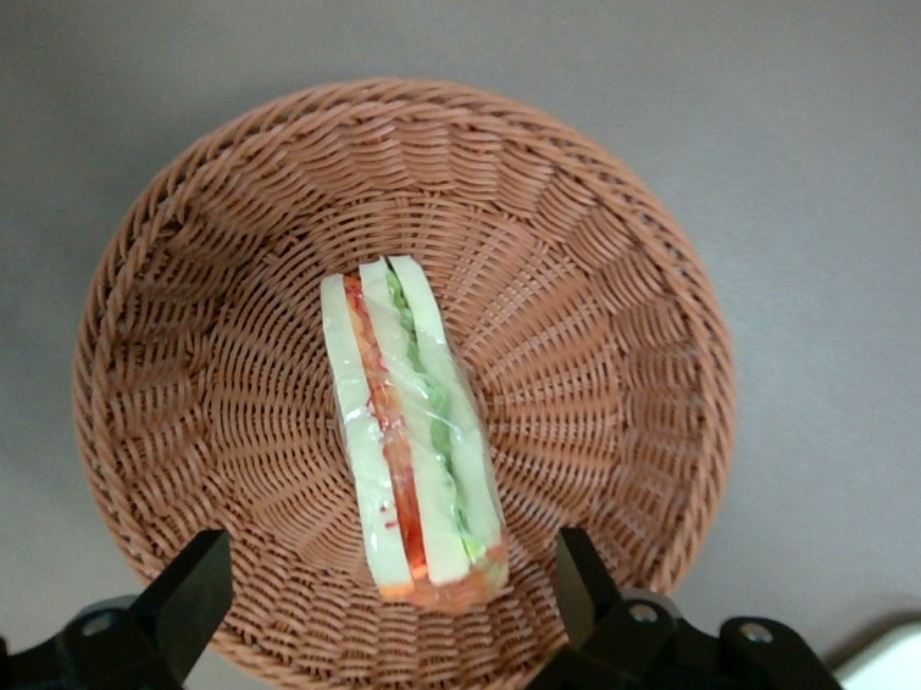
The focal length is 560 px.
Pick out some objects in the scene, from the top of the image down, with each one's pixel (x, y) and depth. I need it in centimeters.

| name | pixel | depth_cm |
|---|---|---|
| brown wicker basket | [590, 332] | 27.4 |
| wrapped sandwich | [416, 446] | 19.7 |

